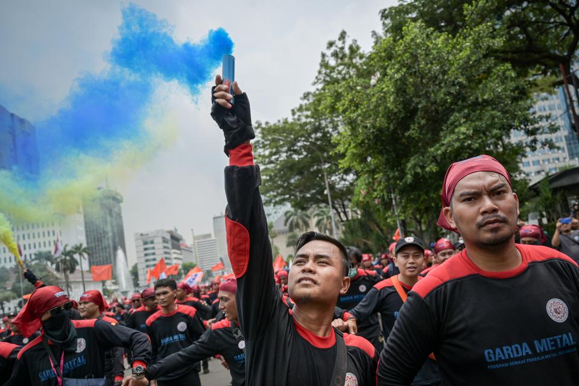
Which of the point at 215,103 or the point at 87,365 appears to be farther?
the point at 87,365

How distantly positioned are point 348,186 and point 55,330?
78.7 feet

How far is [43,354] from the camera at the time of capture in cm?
430

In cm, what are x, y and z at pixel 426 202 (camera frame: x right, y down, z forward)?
(487, 35, 1579)

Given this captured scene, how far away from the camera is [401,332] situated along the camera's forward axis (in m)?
2.09

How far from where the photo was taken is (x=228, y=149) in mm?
2014

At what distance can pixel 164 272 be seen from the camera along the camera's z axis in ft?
58.5

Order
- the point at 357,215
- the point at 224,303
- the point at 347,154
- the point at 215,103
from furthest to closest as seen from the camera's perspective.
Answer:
the point at 357,215 → the point at 347,154 → the point at 224,303 → the point at 215,103

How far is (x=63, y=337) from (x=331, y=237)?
327 cm

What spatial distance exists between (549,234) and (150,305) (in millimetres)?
14592

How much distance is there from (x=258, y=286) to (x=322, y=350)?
1.74 feet

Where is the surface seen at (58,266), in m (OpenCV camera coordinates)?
(-37.36, 11.96, 71.69)

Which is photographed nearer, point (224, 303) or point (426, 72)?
point (224, 303)

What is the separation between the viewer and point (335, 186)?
27.5 meters

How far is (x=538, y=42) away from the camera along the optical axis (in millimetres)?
17453

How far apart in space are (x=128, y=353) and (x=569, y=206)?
16842mm

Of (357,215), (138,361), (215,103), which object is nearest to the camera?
(215,103)

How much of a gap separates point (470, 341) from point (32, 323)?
421 cm

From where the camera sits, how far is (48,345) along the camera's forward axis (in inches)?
169

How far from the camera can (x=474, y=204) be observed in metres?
2.10

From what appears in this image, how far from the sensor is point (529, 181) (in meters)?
16.9

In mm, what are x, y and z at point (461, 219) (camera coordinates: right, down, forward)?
(829, 130, 2139)

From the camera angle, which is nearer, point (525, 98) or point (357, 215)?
point (525, 98)
